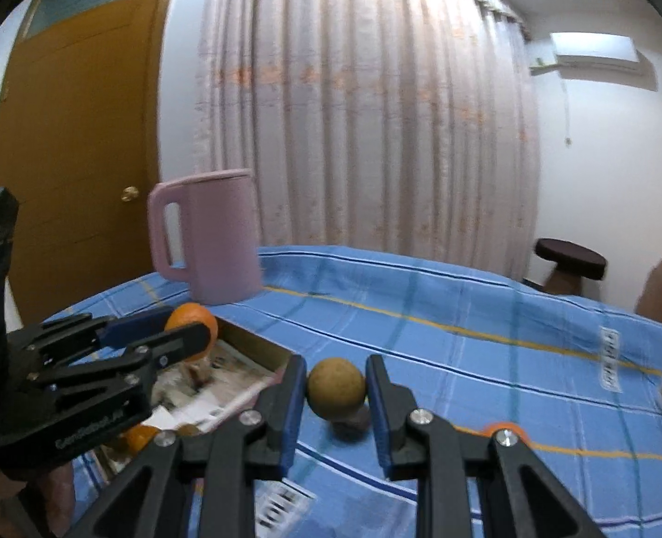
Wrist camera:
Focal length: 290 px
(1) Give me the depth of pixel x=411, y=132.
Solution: about 1.270 meters
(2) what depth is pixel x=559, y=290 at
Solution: about 1.509 meters
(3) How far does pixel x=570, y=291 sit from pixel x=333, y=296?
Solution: about 1.923 meters
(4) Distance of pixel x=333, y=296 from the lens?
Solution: about 0.441 meters
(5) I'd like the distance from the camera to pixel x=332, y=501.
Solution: about 0.146 meters
